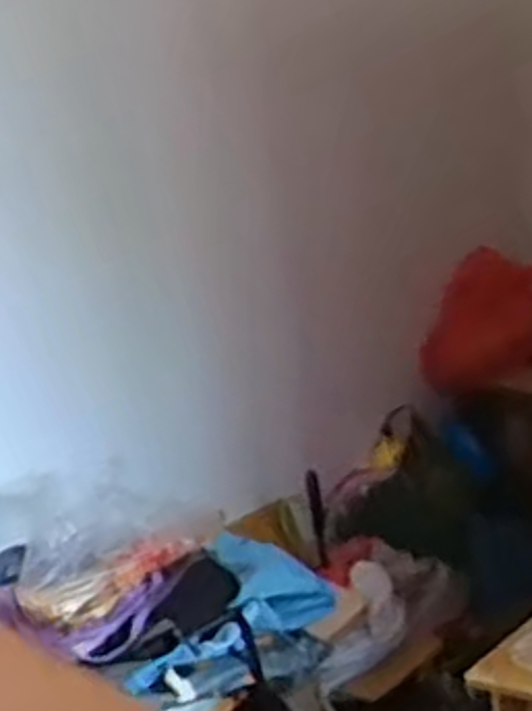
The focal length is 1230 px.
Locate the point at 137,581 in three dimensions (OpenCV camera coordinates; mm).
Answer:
(-245, 431, 2324)

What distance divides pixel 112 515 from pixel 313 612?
44.0 centimetres

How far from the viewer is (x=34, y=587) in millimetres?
2344

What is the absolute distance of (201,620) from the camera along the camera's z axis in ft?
7.22

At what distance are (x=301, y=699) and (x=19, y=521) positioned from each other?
0.65 meters

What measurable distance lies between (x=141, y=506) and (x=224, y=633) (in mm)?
345

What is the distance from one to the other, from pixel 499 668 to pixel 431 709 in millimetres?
1173

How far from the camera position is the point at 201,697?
2127mm

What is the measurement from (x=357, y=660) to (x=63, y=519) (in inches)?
31.02

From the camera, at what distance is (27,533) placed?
7.834ft

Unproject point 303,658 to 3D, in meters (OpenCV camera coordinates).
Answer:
(0.073, 0.598, 2.385)

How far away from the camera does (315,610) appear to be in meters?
2.36

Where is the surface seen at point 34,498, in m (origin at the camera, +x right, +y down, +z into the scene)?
(-0.448, 0.277, 2.377)

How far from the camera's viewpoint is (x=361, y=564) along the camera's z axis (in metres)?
2.85

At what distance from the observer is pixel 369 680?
278.8 cm

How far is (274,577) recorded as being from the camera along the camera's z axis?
2402mm

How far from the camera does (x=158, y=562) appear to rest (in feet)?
7.74
